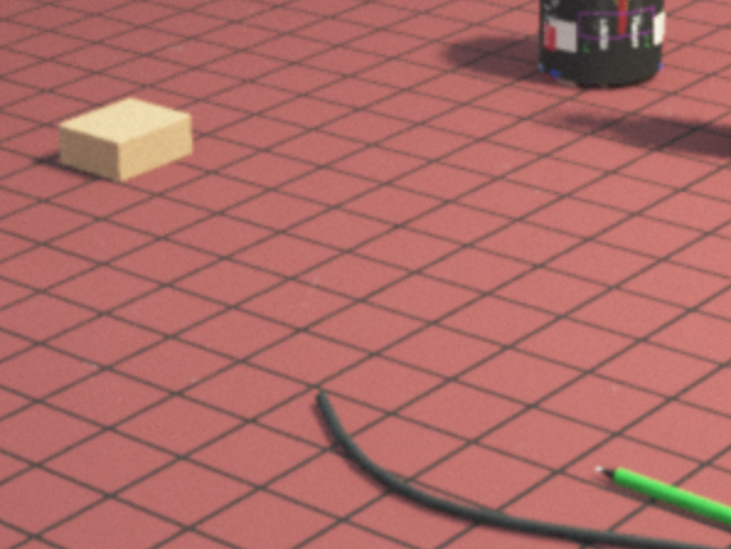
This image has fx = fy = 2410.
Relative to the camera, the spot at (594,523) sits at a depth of 114 cm.
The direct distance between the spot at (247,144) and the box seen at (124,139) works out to 10 cm.
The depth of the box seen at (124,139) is 155 cm.
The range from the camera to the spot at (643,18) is 170 cm.
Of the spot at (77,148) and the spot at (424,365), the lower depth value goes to the spot at (424,365).
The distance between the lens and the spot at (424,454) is 121 cm.
